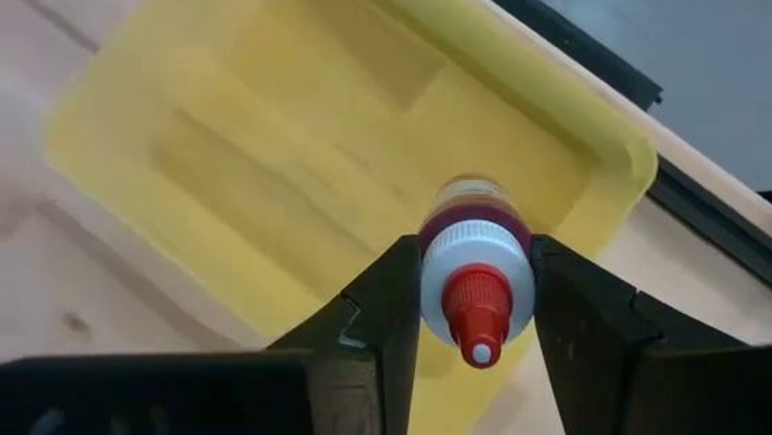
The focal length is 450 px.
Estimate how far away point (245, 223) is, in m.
0.28
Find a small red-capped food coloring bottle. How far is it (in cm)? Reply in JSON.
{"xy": [475, 273], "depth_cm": 9.5}
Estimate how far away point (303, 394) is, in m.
0.04
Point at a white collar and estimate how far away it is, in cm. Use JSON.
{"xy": [436, 269], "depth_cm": 9.9}
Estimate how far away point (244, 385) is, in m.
0.04
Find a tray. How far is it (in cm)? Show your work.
Pixel: (263, 144)
Opposite edges: (226, 305), (472, 0)
Span in the image = sqrt((472 - 226)**2 + (305 - 0)**2) = 392 px
True span ~ 23.0 cm
Distance = focal length * true span / span in the image = 450 * 23.0 / 392 = 26.4 cm
